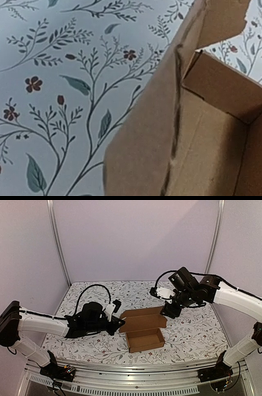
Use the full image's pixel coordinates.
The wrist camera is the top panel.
**For the log: distance between the box near x=205, y=151 and the spot at x=26, y=161? Round it.**
They're about 16cm apart.

**How far back from the lens is the spot at x=26, y=161? Round it.**
Roughly 22cm.

**Work out whether the spot at x=13, y=189 or the box near x=205, y=151 is the more distant one.**
The box near x=205, y=151.

**What distance separates the spot at x=229, y=53 from the camera? Round it.**
The spot at x=229, y=53 sits about 35cm away.

**I want the one farther from the camera, the spot at x=31, y=146 or the spot at x=237, y=107.**
I think the spot at x=237, y=107.

**How far back from the lens is the spot at x=223, y=57? Round it.**
It's 34cm away.

**Estimate the camera's range to the spot at x=12, y=153. Round it.**
Around 22cm.

